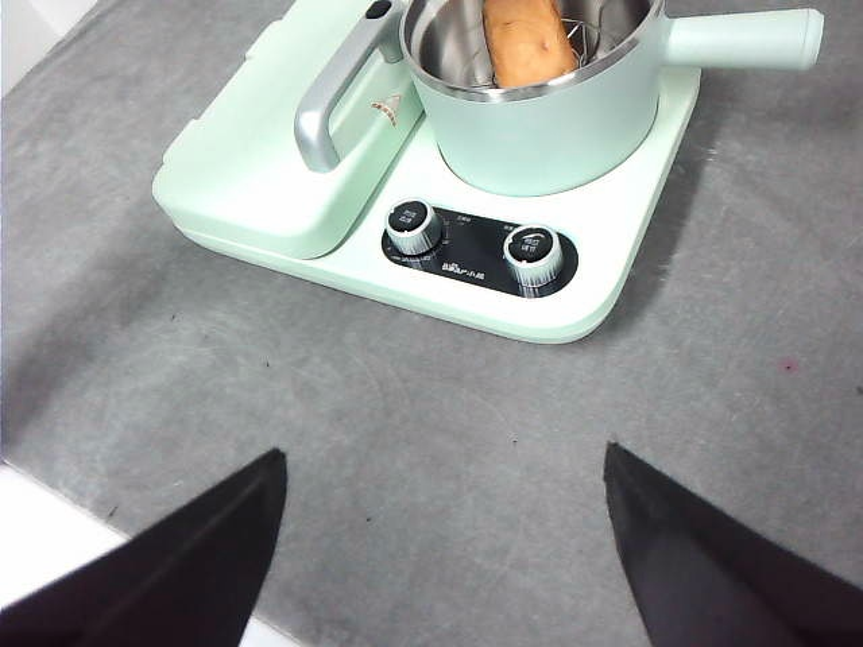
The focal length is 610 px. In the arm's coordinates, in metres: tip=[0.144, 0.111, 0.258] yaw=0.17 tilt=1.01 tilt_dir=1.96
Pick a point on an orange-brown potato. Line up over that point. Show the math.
Orange-brown potato: pixel (529, 41)
Where the gripper would land: (591, 635)
Gap right in the picture ≈ 0.020 m, ignoring height (the point only appears left of the landing spot because of the viewpoint)
Gap up in the picture ≈ 0.294 m
Picture right, in the arm's axes = (cos(yaw), sin(yaw)) = (cos(0.17), sin(0.17)) = (0.986, 0.169)
Picture up, in the arm's axes = (-sin(yaw), cos(yaw)) = (-0.169, 0.986)
Move = gap right · picture right + gap up · picture up = 0.020 · (0.986, 0.169) + 0.294 · (-0.169, 0.986) = (-0.030, 0.293) m
Goal = tip + move = (0.144, 0.111) + (-0.030, 0.293) = (0.114, 0.404) m
Distance to move = √((-0.030)² + 0.293²) = 0.295 m
Already lined up (within 0.02 m)? 0.295 ≥ 0.02, so no
